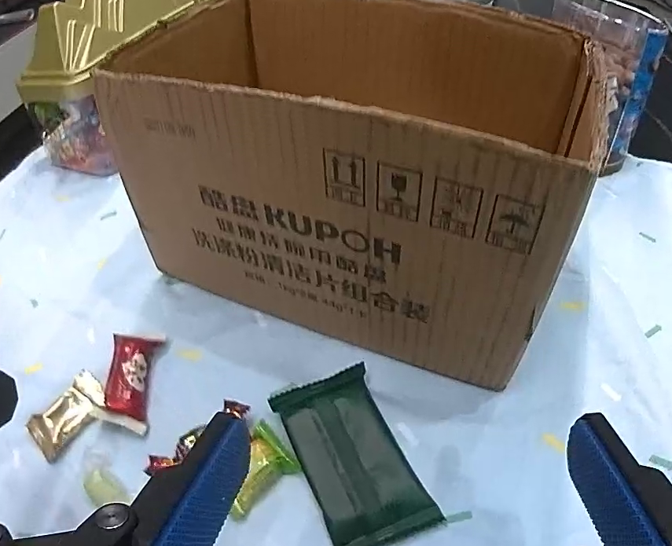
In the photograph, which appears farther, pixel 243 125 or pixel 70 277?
pixel 70 277

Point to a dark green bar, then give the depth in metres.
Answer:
(359, 464), 0.216 metres

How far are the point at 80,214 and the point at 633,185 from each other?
1.538 feet

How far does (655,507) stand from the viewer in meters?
0.066

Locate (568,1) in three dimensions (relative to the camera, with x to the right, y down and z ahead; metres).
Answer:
(0.167, -0.208, 0.294)

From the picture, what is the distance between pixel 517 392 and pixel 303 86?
247 mm

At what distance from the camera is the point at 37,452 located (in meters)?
0.232

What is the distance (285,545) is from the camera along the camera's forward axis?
0.200 metres

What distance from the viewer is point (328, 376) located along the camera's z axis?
257mm

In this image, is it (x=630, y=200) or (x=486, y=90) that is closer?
(x=486, y=90)

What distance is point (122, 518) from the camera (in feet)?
0.244

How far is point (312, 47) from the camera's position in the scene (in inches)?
11.82

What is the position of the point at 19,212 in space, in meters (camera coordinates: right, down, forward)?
(-0.297, -0.056, 0.379)

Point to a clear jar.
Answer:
[629,56]

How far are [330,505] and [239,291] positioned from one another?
0.131 metres

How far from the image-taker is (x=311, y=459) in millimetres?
220

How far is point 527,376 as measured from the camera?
247mm

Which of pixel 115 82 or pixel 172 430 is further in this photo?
pixel 172 430

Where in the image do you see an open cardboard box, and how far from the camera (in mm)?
[356, 183], 176 mm

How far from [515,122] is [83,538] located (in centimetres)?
29.4
